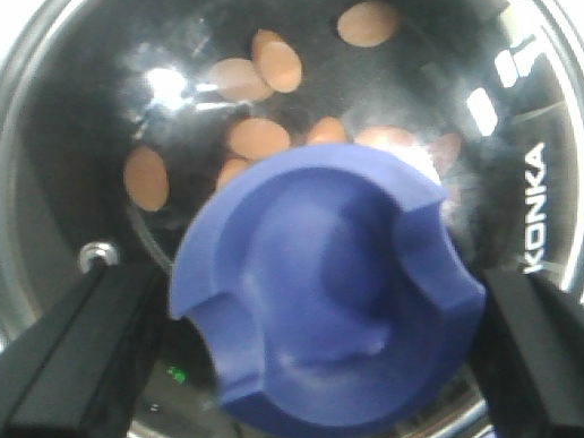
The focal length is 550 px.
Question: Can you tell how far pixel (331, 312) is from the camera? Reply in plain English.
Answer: From where the picture was taken, pixel (331, 312) is about 112 mm away.

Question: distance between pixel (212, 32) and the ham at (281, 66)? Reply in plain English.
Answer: The segment joining pixel (212, 32) and the ham at (281, 66) has a length of 30 mm.

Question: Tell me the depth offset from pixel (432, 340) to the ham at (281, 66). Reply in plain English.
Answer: Along the optical axis, the ham at (281, 66) lies beyond pixel (432, 340) by 114 mm.

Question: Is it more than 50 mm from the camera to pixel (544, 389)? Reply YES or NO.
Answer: YES

